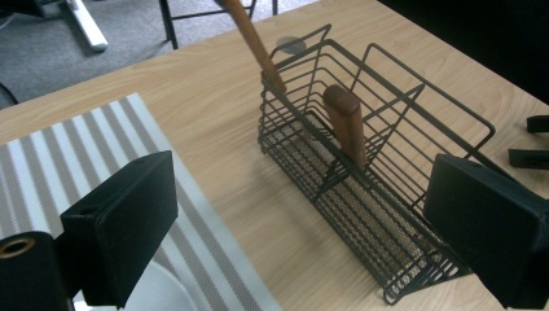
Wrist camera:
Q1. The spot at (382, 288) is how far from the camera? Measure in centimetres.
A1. 26.0 centimetres.

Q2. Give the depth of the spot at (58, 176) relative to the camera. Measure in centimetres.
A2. 30.1 centimetres.

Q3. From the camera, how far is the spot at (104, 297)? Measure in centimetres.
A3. 6.3 centimetres.

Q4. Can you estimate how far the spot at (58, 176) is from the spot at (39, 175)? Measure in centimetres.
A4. 2.0 centimetres.

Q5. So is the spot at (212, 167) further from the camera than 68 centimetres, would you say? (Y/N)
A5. N.

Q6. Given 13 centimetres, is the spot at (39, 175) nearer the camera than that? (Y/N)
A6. N.

